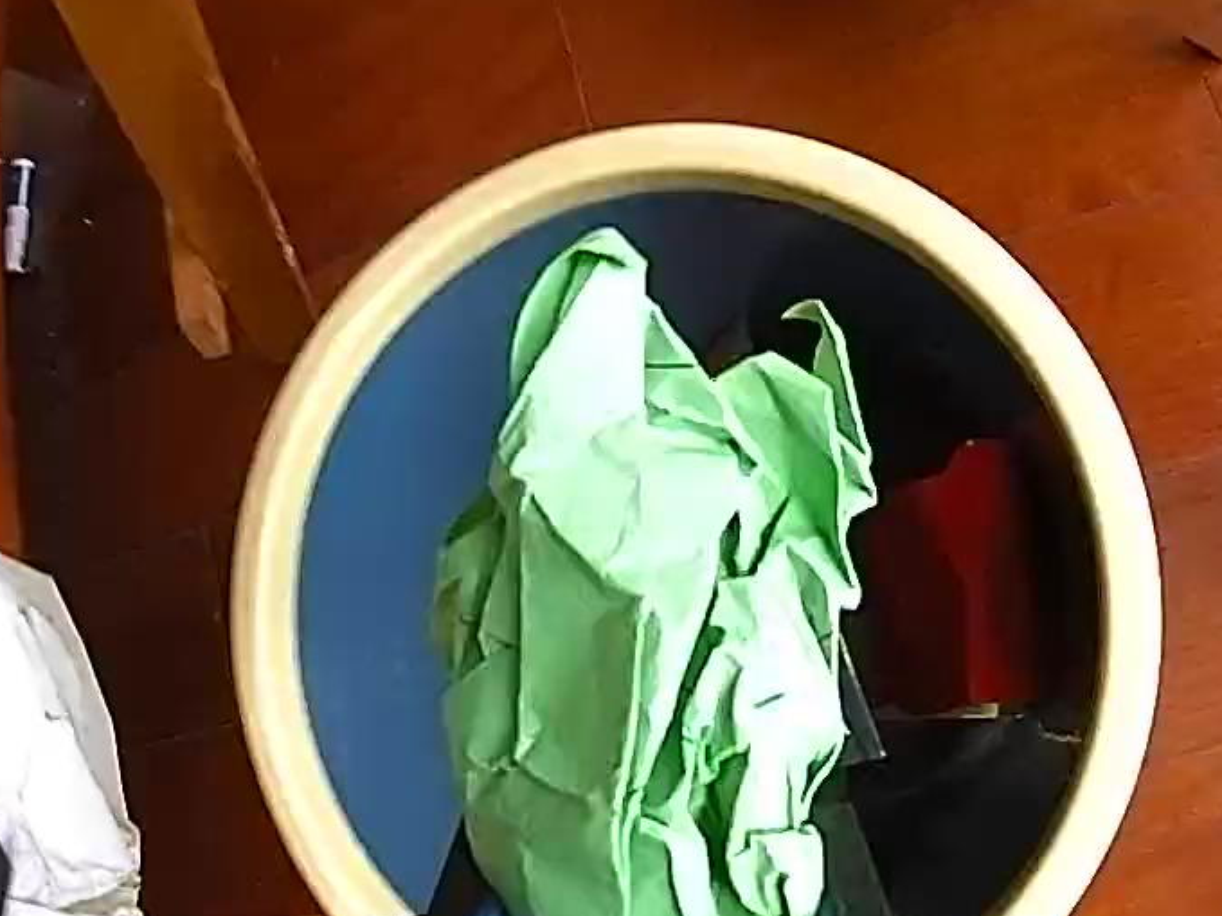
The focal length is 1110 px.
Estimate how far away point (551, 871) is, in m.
0.10
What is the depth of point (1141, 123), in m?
0.44
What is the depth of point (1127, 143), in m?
0.44
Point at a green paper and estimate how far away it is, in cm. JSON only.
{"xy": [648, 583], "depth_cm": 9.8}
